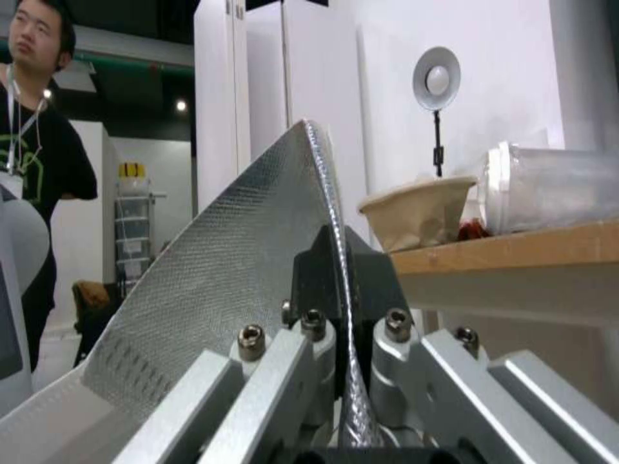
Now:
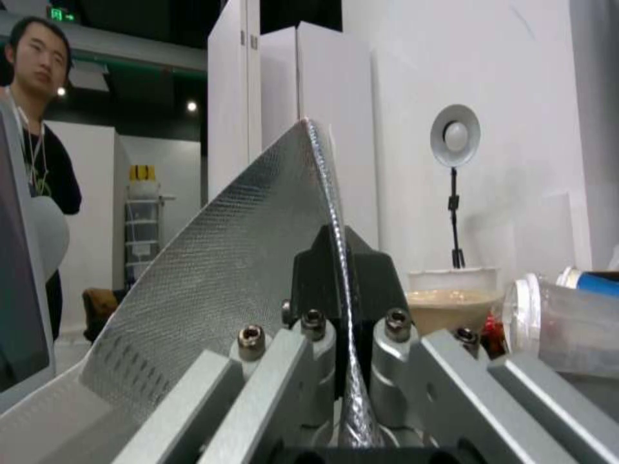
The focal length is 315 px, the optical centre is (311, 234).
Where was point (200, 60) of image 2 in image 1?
[188, 55]
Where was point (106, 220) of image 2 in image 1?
[95, 216]
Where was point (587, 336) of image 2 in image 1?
[553, 184]
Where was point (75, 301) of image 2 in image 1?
[64, 299]
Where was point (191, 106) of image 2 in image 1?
[181, 105]
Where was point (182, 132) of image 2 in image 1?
[172, 132]
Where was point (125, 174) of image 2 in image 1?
[114, 172]
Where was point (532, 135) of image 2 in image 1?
[512, 81]
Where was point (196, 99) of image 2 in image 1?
[185, 98]
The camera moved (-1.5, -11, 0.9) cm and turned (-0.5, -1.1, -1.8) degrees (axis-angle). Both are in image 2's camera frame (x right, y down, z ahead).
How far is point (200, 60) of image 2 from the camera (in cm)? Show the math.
Match in image 1: (188, 55)
Lens distortion: small, but non-square pixels can throw off triangulation
Depth ≈ 367.1 cm
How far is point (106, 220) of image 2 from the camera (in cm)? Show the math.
Match in image 1: (95, 216)
Lens distortion: small
Corrected for the turn = (95, 216) rotated by (0.5, 1.1, 1.8) degrees = (104, 207)
Disparity in y = 207 - 220 = -13 px
Pixels from centre = 207 - 234 = -27 px
Depth = (focal length * move down - pixels from centre * move ahead) / disparity = (315 * (-11) - (-27) * 0.9) / (-13) = (-3465 - (-24.3)) / (-13) = -3440.7 / (-13) = 264.7 cm
